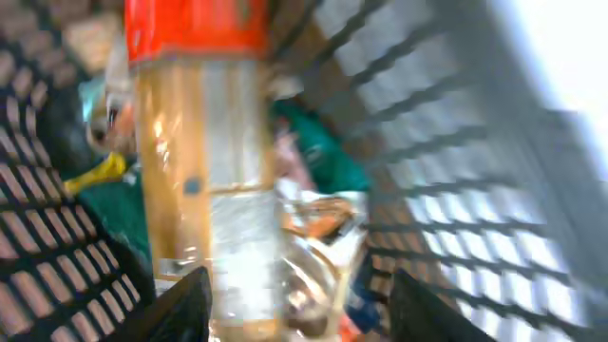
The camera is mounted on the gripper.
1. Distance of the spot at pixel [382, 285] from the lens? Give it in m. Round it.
About 0.35 metres.
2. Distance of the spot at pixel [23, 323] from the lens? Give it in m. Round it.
About 0.16 metres.
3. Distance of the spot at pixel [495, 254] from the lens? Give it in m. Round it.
About 0.23 metres.
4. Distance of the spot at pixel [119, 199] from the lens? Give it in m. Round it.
About 0.27 metres.
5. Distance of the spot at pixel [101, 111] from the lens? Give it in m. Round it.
About 0.29 metres.
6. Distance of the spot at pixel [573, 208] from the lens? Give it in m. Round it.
About 0.17 metres.
